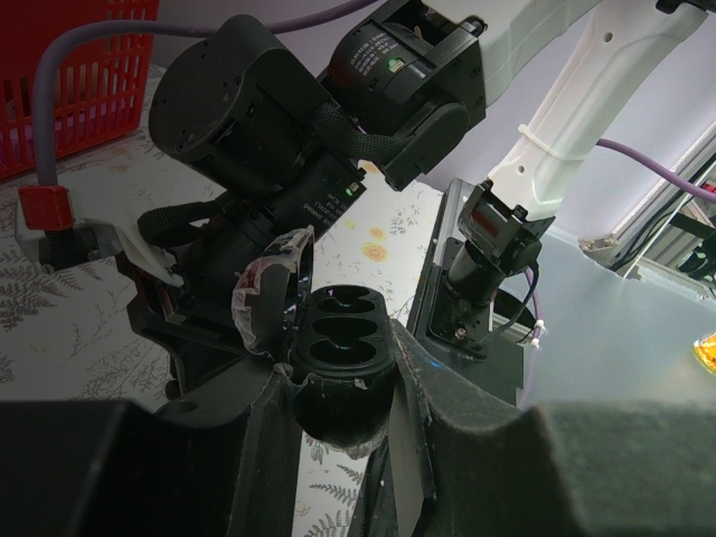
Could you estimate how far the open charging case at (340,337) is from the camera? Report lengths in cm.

11.8

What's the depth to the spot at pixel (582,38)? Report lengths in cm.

36.0

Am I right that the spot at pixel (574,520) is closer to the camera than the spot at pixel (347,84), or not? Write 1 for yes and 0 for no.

1

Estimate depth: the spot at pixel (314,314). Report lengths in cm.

12.2

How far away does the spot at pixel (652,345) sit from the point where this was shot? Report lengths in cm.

59.7

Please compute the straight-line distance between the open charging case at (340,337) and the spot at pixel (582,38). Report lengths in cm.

37.7

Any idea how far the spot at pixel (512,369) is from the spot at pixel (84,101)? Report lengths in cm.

55.1

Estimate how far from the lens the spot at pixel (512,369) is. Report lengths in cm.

47.8

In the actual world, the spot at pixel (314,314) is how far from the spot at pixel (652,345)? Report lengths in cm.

64.5

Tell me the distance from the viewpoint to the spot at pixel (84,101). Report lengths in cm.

47.1

